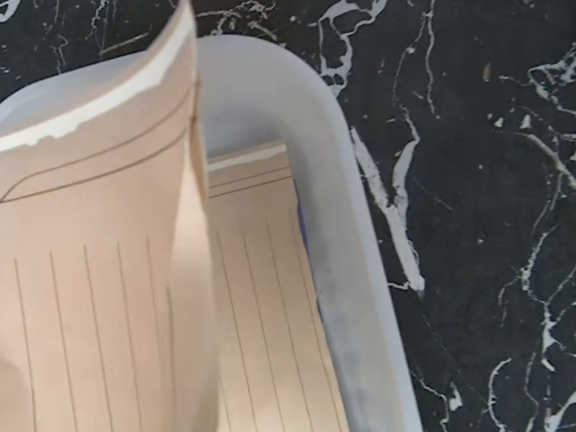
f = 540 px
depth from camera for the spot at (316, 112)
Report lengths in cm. 23.0 cm
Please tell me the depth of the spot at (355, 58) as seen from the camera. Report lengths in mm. 289 mm
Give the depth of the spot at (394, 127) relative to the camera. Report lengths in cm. 28.5 cm
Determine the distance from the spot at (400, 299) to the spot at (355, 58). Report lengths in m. 0.116 m
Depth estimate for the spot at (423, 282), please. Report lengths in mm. 277 mm
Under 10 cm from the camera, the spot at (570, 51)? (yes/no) No
